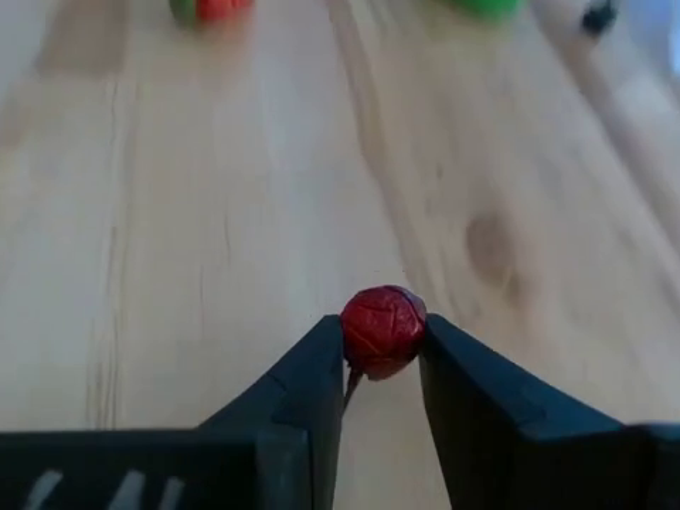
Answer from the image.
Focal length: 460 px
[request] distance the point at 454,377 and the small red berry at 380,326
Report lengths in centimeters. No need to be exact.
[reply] Around 2 cm.
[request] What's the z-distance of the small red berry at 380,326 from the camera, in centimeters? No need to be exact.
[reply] 9 cm, roughly.
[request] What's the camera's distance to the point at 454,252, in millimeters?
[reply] Around 147 mm.
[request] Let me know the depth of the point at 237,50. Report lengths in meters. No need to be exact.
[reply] It's roughly 0.18 m from the lens.
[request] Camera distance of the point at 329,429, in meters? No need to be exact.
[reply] Roughly 0.07 m from the viewpoint.
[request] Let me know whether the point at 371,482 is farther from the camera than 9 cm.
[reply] yes
